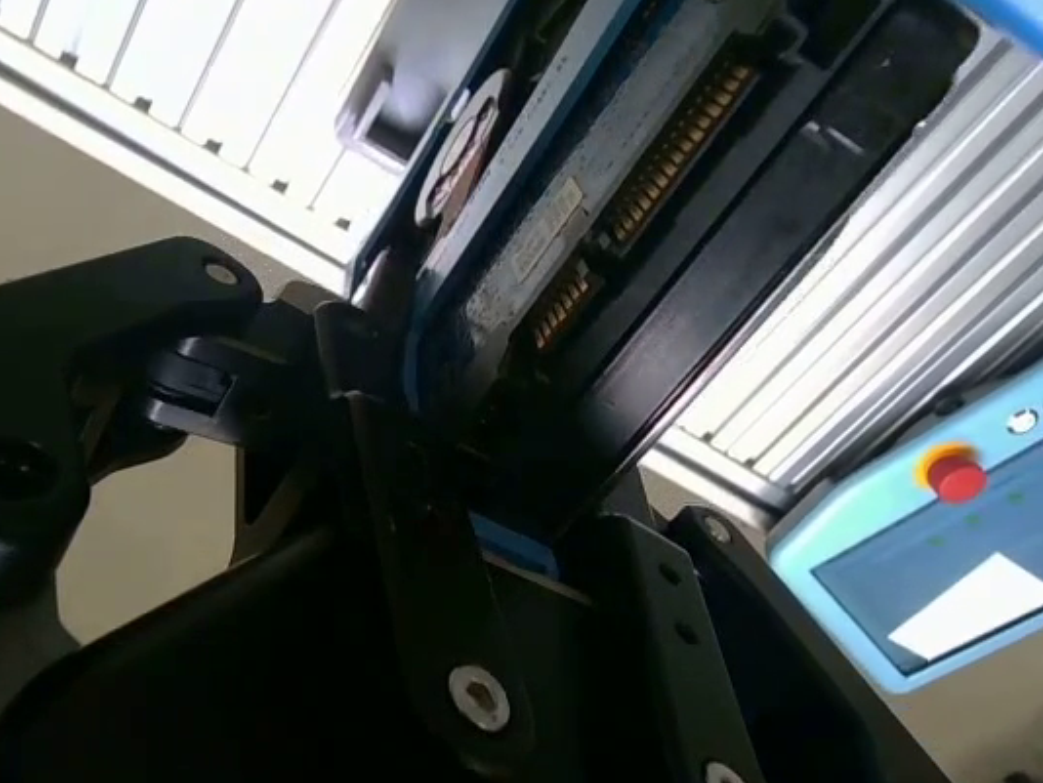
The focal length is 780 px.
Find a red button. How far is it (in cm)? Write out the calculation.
Pixel: (956, 475)
Edges: (938, 460), (974, 496)
Span in the image = sqrt((974 - 938)^2 + (496 - 460)^2) = 51 px
Actual span: about 3.0 cm
Depth = focal length * actual span / span in the image = 780 * 3.0 / 51 = 45.9 cm
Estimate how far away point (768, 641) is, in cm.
10.4
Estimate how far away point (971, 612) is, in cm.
54.8
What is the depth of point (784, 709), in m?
0.098
